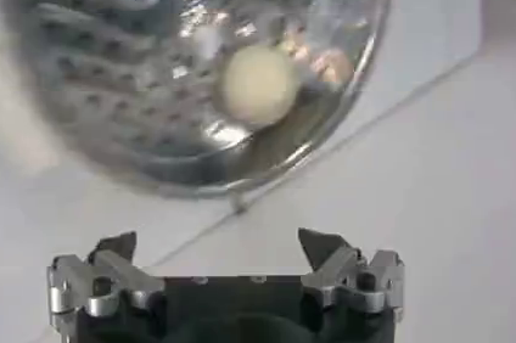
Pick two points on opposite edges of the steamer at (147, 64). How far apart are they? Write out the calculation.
Real size ≈ 26.8 cm
Endpoints: (24, 64), (371, 64)
Apparent size = 371 − 24 = 347 px
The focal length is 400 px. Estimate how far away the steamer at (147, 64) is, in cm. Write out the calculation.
Depth = focal length × real size ÷ apparent size = 400 × 26.8 ÷ 347 = 30.9 cm
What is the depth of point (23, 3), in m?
0.267
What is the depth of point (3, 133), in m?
0.432
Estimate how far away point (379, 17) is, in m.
0.318
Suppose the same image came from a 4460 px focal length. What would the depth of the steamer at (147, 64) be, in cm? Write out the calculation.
Depth = focal length × real size ÷ apparent size = 4460 × 26.8 ÷ 347 = 344.5 cm
